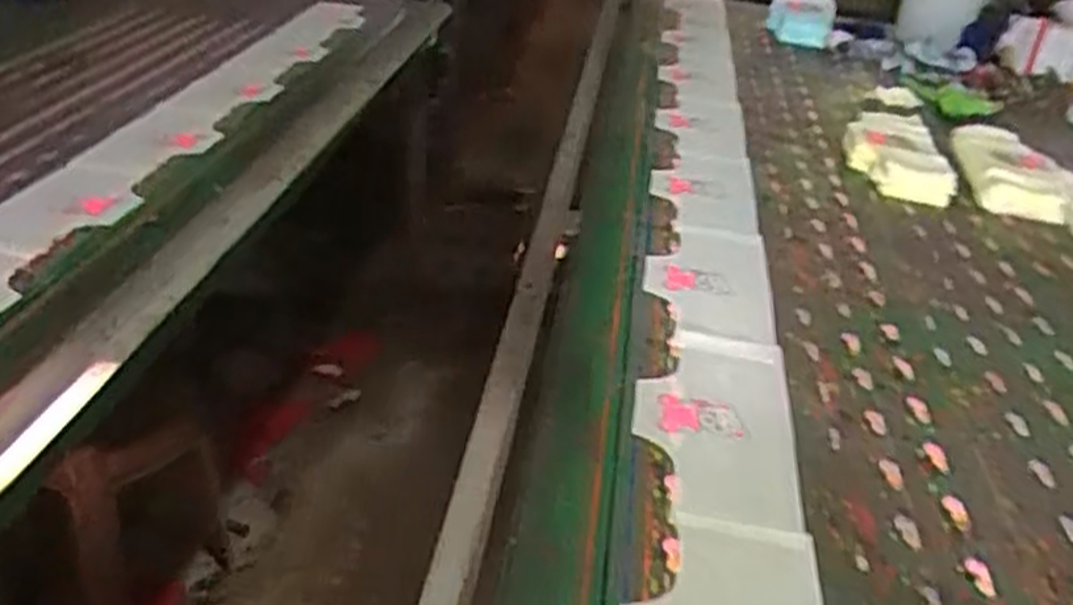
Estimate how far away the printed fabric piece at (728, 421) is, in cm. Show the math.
Edges: (720, 338), (720, 520)
True size ~ 17.8 cm
Size in the image = 520 - 338 = 182 px
Focal length ~ 920 px
Depth = focal length * true size / size in the image = 920 * 17.8 / 182 = 90.0 cm
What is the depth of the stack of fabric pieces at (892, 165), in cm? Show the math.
Edges: (845, 160), (949, 160)
True size ~ 17.0 cm
Size in the image = 949 - 845 = 104 px
Depth = focal length * true size / size in the image = 920 * 17.0 / 104 = 150.4 cm
